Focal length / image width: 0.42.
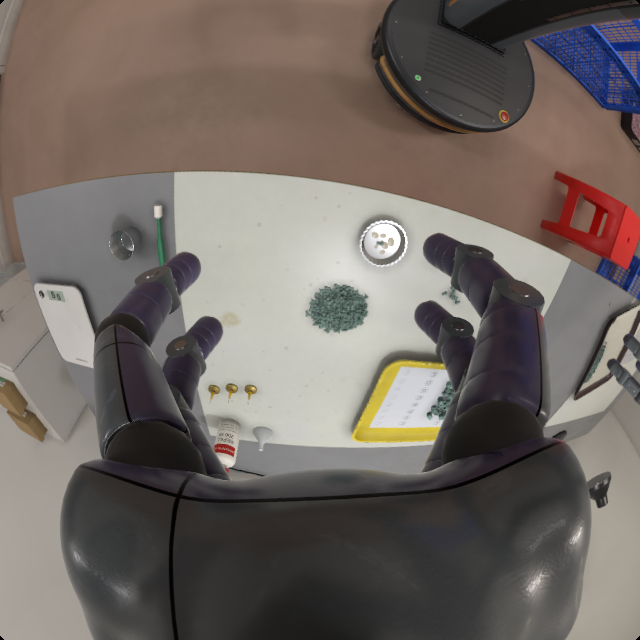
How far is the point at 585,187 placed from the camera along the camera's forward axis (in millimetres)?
708

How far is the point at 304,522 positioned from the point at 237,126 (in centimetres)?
114.2

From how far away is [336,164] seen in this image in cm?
92.6

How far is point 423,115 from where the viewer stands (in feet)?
2.216

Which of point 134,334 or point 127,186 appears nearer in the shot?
point 134,334

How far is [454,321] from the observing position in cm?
14.0

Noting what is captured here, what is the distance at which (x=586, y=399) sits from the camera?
28.16 inches

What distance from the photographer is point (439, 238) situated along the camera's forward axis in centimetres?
12.9

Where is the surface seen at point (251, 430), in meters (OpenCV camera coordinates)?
(-0.169, 0.273, 0.618)

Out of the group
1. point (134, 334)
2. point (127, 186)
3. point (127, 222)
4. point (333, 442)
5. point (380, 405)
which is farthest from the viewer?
point (333, 442)

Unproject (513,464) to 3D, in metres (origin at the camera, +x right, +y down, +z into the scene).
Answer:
(0.028, 0.021, 0.028)

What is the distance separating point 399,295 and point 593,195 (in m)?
1.253

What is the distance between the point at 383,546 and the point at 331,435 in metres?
0.672

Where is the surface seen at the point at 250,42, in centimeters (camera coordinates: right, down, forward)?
(-26.2, -104.5, 60.9)

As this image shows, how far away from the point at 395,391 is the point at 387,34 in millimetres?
993

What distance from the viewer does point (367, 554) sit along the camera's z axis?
0.065 ft

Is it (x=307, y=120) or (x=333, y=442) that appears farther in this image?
(x=307, y=120)

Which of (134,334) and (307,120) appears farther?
(307,120)

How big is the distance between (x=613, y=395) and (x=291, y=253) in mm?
1702

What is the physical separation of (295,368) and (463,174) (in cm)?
106.6

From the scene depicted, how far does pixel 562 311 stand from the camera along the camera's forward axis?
0.449 metres

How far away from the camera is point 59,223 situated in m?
0.302

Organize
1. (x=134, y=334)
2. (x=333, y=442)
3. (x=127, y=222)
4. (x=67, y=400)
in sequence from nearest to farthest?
(x=134, y=334), (x=127, y=222), (x=333, y=442), (x=67, y=400)
